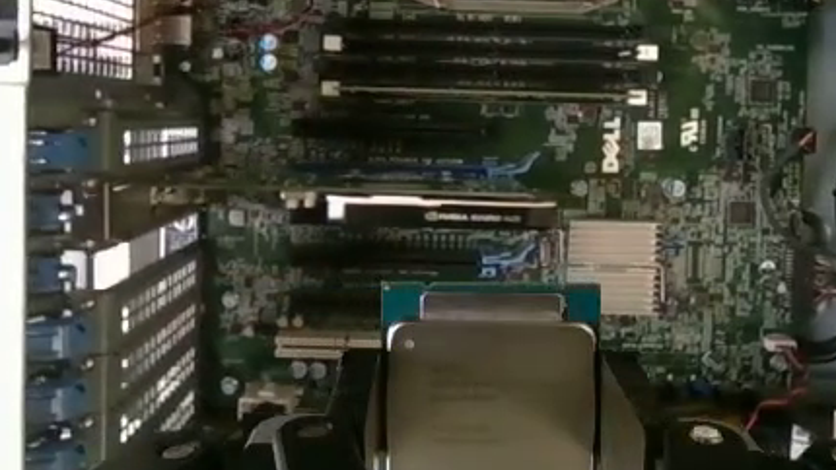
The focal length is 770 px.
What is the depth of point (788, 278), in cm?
36.6
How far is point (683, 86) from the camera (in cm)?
36.4
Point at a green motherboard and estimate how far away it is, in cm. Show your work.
Location: (527, 8)
Edges: (201, 70), (805, 70)
Span in pixels = 805 - 201 = 604 px
Real span: about 28.7 cm
Distance from the camera = focal length * real span / span in pixels = 770 * 28.7 / 604 = 36.6 cm
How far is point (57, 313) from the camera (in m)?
0.25
